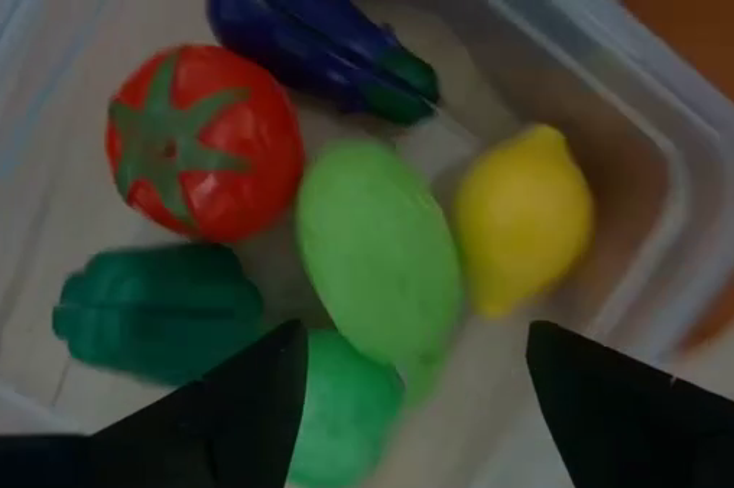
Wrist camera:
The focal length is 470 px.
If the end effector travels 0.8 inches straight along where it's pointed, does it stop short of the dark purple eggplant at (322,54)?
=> yep
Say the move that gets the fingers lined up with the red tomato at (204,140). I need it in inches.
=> 2.1 inches left, 1.8 inches up
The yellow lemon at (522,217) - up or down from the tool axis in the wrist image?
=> up
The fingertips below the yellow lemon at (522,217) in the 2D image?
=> yep
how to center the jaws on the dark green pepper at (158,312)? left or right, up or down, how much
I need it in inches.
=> 2.6 inches left, 0.1 inches up
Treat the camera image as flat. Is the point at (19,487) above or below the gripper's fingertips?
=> below
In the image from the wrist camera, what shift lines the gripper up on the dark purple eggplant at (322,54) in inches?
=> 1.0 inches left, 2.6 inches up
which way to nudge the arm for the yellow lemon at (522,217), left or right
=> right
